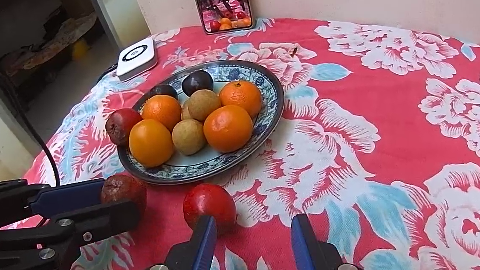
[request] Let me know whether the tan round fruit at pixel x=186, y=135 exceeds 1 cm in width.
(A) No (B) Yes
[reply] (B) Yes
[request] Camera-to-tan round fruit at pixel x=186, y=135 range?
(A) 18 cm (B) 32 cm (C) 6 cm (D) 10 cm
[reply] (A) 18 cm
